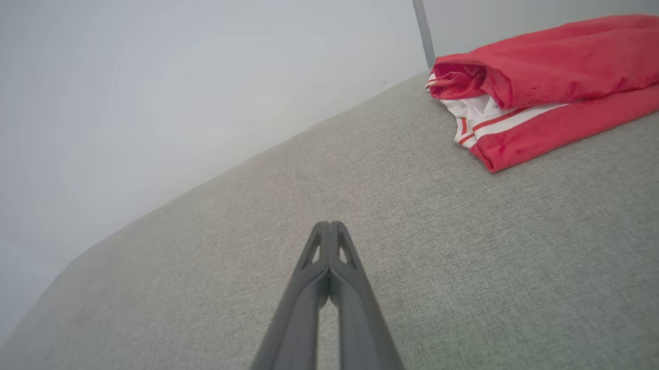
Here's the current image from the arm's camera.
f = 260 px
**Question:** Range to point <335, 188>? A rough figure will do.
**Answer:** around 26 centimeters

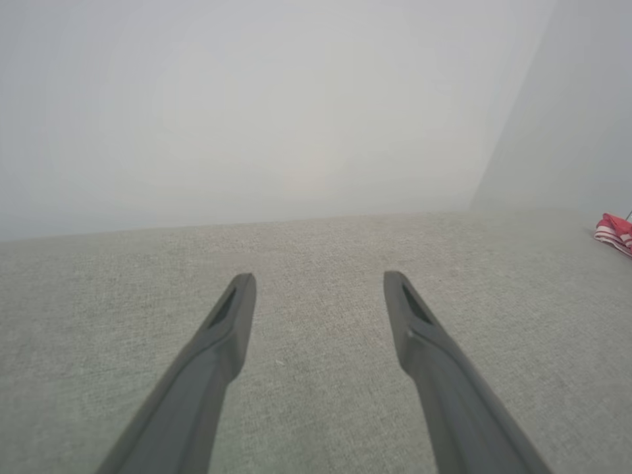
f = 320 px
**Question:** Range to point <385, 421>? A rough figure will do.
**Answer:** around 16 centimeters

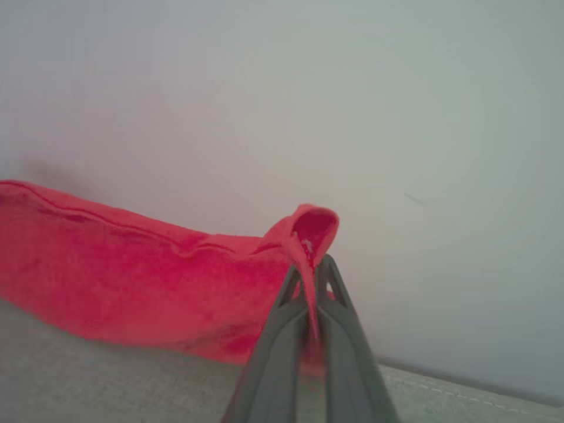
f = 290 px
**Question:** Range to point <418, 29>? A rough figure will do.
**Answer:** around 17 centimeters

